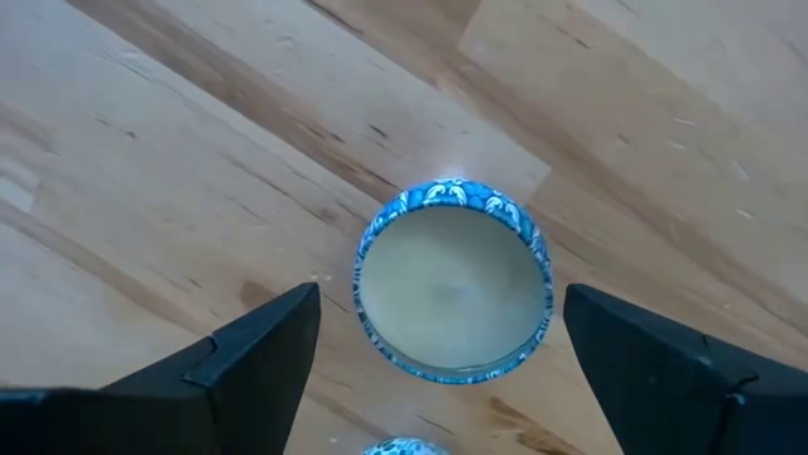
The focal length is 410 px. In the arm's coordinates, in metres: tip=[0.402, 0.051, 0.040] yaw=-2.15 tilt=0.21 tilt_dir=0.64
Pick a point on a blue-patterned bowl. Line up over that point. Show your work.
Blue-patterned bowl: pixel (461, 194)
Going straight down, the gripper lands at: (465, 242)
Offset right in the picture ≈ 0.001 m
Offset up in the picture ≈ 0.026 m
Picture right, in the arm's axes = (cos(yaw), sin(yaw)) = (cos(-2.15), sin(-2.15)) = (-0.547, -0.837)
Picture up, in the arm's axes = (-sin(yaw), cos(yaw)) = (0.837, -0.547)
Move = offset right × picture right + offset up × picture up = 0.001 × (-0.547, -0.837) + 0.026 × (0.837, -0.547) = (0.021, -0.015) m
Goal = tip + move = (0.402, 0.051) + (0.021, -0.015) = (0.423, 0.036) m
Length of the move = √(0.021² + (-0.015)²) = 0.026 m
Lined up before moving (within 0.02 m)? 0.026 ≥ 0.02, so no
